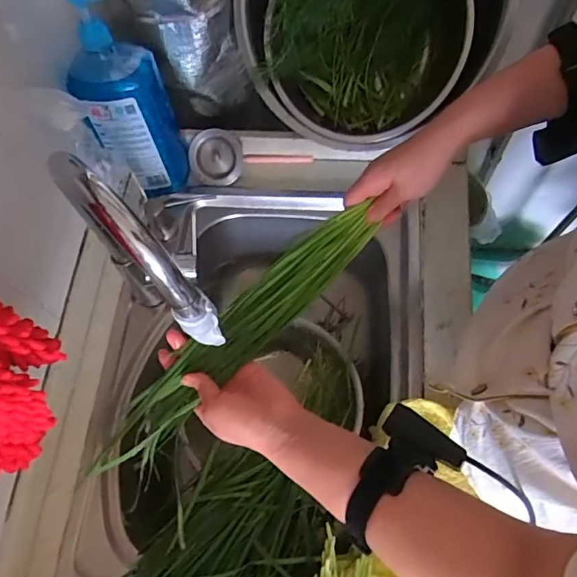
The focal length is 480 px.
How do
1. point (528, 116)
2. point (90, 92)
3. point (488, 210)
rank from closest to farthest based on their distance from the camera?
point (528, 116), point (90, 92), point (488, 210)

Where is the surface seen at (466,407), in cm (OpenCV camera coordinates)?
(17.5, 11.6, 47.0)

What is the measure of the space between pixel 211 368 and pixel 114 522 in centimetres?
26.0

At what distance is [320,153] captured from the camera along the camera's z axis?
0.773 metres

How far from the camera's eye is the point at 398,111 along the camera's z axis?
742 millimetres

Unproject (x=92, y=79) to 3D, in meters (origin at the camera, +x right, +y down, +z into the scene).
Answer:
(-0.235, -0.250, 0.586)

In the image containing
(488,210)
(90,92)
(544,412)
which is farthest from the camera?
(488,210)

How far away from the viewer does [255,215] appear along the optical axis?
763mm

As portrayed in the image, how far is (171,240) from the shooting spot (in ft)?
2.419

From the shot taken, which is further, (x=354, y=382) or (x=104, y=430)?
(x=354, y=382)

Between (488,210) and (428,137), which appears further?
(488,210)

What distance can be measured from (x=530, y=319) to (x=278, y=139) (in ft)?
1.572

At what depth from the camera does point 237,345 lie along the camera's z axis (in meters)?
0.510

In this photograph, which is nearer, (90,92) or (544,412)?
(544,412)

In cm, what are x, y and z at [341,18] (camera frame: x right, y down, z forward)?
(7.2, -36.7, 67.3)

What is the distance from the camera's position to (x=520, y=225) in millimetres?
1411

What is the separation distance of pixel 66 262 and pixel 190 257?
6.39 inches

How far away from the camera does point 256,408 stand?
17.52 inches

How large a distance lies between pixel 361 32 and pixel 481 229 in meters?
0.533

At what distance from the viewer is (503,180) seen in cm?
127.7

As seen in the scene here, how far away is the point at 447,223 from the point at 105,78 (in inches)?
19.16

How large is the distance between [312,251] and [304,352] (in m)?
0.289

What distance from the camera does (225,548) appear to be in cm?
57.1
